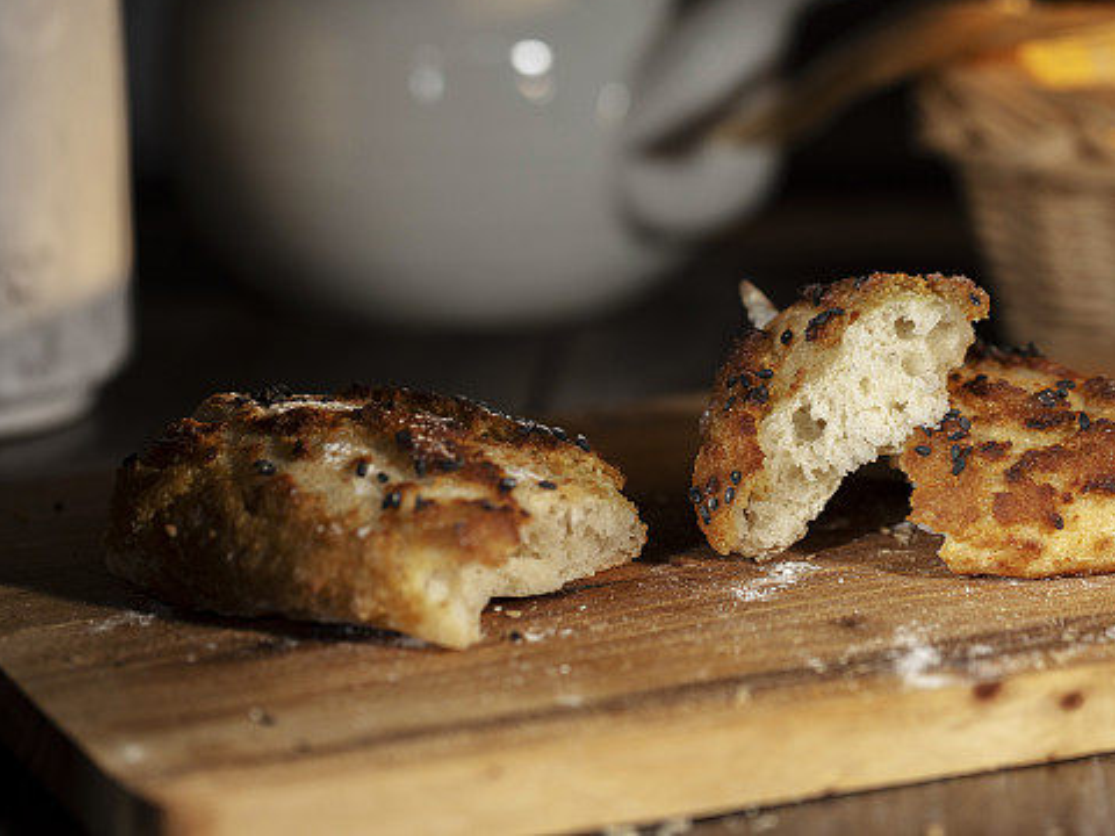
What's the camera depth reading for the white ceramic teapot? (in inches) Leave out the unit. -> 34.0
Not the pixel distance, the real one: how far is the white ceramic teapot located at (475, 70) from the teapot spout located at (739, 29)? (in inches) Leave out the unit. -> 2.8
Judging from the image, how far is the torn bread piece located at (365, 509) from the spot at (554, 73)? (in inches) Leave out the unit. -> 9.0
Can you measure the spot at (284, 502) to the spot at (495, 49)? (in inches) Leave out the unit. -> 8.8
